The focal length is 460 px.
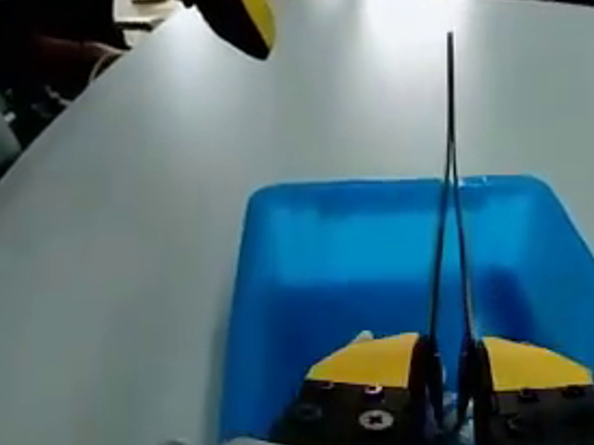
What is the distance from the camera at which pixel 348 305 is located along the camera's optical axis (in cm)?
19.6

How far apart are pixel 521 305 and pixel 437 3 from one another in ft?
1.929

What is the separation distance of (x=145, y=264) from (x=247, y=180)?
0.280ft

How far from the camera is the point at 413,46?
17.78 inches

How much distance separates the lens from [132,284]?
0.218 meters

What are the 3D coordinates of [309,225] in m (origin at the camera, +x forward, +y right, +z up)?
(0.185, 0.005, -0.001)

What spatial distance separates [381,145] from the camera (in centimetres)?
29.9

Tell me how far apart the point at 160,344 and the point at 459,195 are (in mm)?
142

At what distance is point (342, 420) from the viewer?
0.257ft

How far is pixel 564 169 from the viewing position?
0.846ft

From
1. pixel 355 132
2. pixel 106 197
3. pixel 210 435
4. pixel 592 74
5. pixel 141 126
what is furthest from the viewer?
pixel 592 74

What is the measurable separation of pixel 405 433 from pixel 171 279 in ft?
0.543

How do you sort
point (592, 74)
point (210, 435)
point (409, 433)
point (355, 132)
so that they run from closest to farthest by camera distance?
point (409, 433) → point (210, 435) → point (355, 132) → point (592, 74)

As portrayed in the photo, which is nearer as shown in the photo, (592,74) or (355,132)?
(355,132)

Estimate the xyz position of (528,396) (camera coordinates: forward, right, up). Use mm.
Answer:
(78, 42, -37)

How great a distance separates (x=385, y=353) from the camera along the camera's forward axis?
10.5 cm

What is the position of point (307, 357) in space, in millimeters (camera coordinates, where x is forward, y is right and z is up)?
(180, 2, -54)

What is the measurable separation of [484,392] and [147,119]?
12.99 inches

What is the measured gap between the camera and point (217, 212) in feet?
0.840

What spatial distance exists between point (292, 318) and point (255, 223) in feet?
0.161

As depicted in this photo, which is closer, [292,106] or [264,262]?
[264,262]

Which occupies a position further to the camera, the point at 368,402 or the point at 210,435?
the point at 210,435

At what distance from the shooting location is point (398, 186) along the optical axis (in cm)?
17.6
